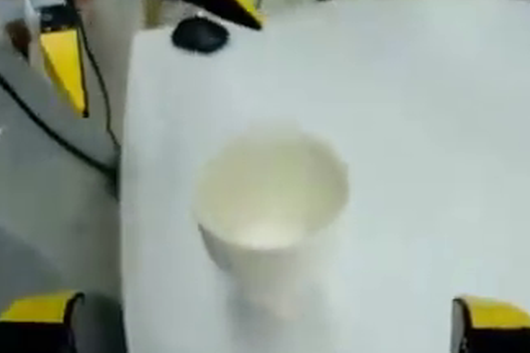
Q: Width across the cup at (x=270, y=200), please. I need it in metres. Digits only.
A: 0.070
Q: Estimate how far from the lens the cup at (x=270, y=200) is. I need it in metres. Digits only.
A: 0.166
